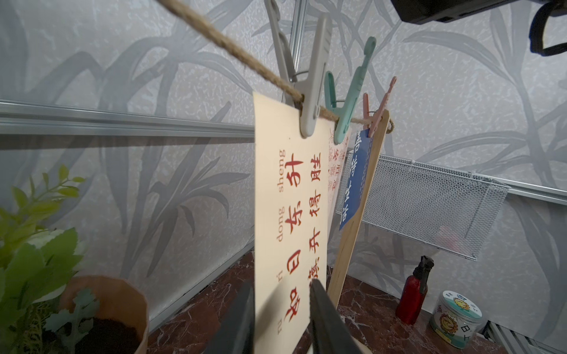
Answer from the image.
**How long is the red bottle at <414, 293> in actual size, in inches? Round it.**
7

